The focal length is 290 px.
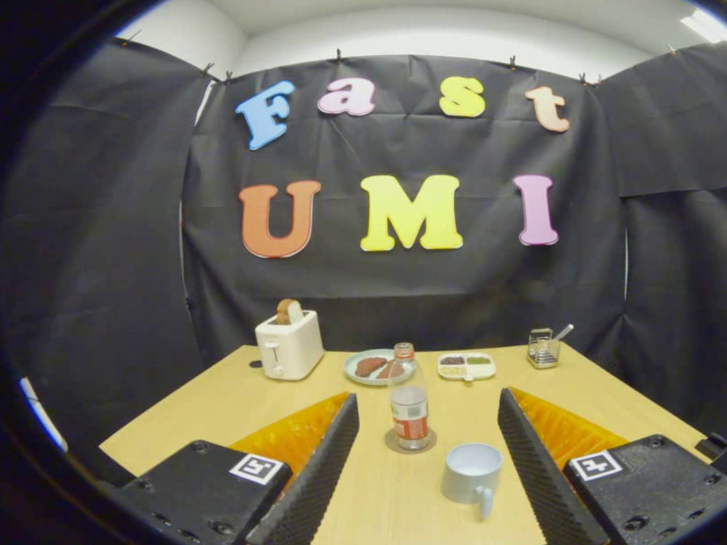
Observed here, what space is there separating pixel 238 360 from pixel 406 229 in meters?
0.79

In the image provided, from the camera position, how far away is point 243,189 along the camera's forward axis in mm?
1045

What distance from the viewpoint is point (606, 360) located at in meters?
0.85

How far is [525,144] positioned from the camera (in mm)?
886

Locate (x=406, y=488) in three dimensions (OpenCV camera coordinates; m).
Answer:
(0.039, 0.373, 0.315)

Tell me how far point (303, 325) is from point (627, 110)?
5.055 feet

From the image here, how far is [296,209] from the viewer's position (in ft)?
3.38

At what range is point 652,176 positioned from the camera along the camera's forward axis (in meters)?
0.59

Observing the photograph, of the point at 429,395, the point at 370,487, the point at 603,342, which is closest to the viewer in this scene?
the point at 370,487

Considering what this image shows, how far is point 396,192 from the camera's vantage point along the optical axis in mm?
984

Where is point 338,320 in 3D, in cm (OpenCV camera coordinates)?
(-9.3, 19.4, 102.9)

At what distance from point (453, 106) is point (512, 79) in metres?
0.37

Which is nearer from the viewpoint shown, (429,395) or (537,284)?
(429,395)

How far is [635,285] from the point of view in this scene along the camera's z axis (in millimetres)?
771

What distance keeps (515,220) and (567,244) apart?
241mm

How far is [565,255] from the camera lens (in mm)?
893

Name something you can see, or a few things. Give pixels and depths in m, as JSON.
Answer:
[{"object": "white toaster", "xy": [288, 345], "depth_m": 0.721}, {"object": "round grey coaster", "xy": [411, 448], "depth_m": 0.420}, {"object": "pale blue-grey cup", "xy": [473, 474], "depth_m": 0.256}, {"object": "small white divided tray", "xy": [467, 366], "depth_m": 0.750}, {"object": "plate", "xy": [377, 366], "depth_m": 0.813}, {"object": "wooden table", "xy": [201, 408], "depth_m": 0.563}]

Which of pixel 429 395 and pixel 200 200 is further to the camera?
pixel 200 200
